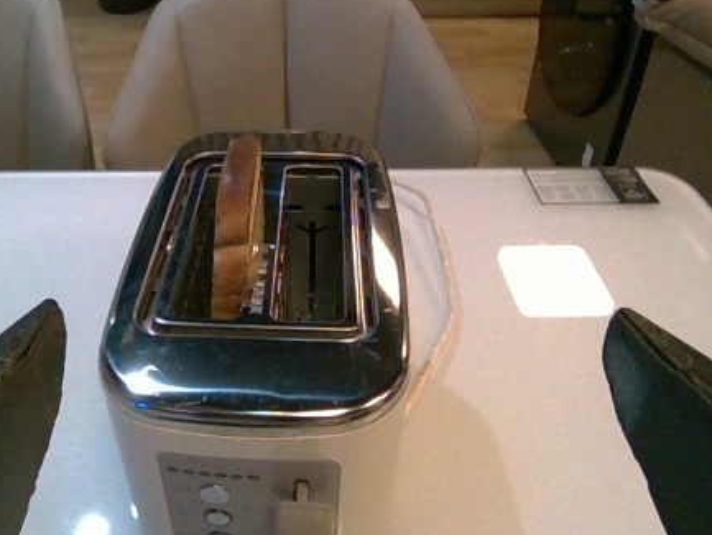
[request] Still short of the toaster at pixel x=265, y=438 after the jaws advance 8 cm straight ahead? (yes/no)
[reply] Yes.
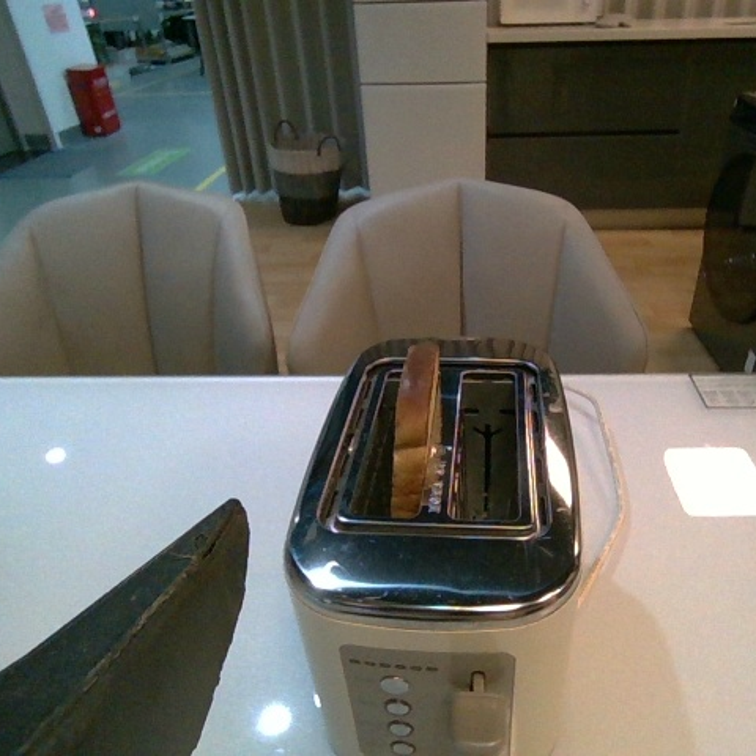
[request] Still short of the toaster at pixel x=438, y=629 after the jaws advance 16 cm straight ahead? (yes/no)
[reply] No.
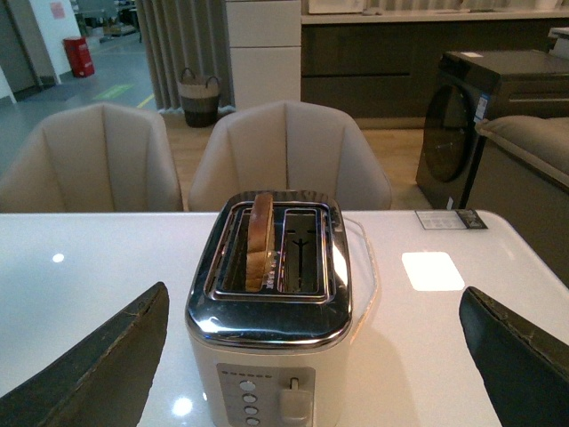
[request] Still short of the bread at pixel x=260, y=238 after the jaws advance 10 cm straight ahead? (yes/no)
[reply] Yes.
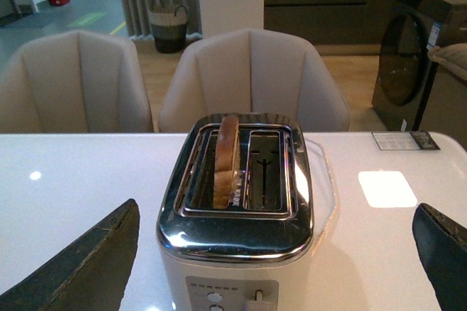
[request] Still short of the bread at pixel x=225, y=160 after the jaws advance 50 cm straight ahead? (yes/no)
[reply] No.
